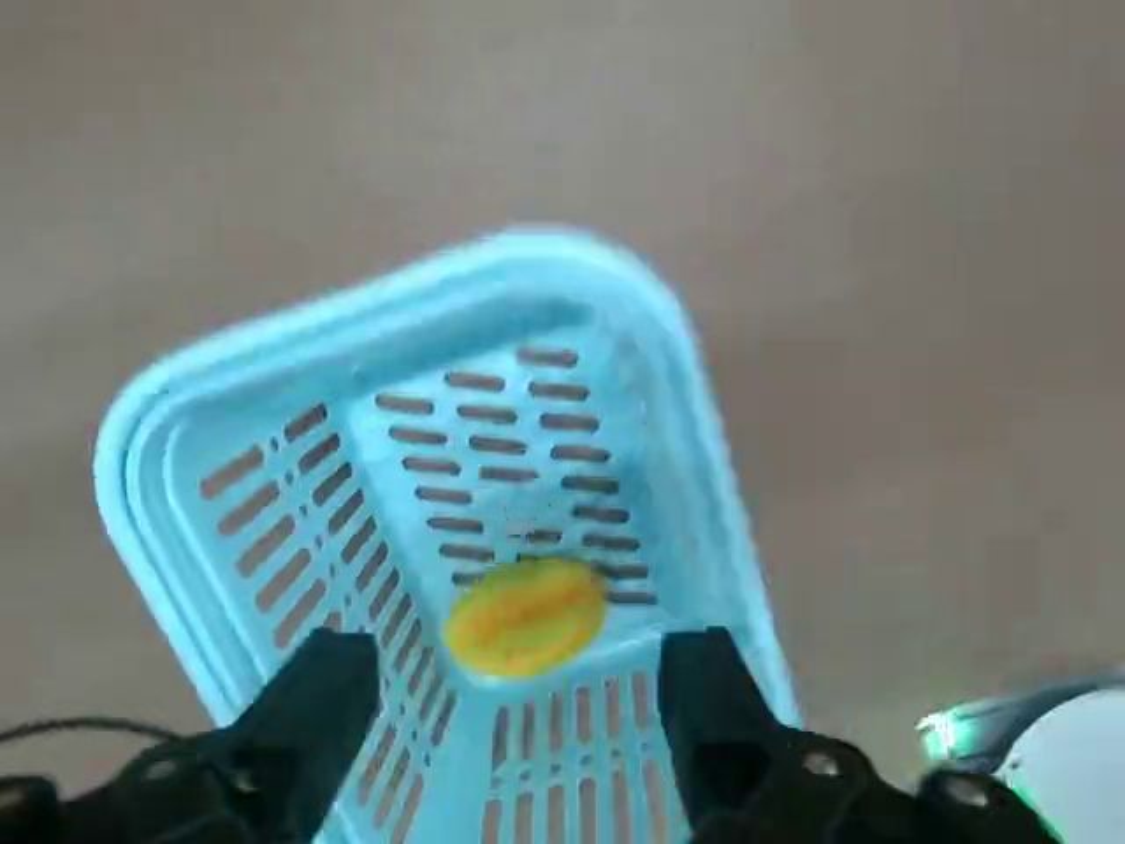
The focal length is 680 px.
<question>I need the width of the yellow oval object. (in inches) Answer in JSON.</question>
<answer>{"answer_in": 2.7}</answer>
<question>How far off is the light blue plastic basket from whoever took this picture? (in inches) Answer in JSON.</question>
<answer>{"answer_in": 16.5}</answer>
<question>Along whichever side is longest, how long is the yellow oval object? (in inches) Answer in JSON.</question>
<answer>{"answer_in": 4.0}</answer>
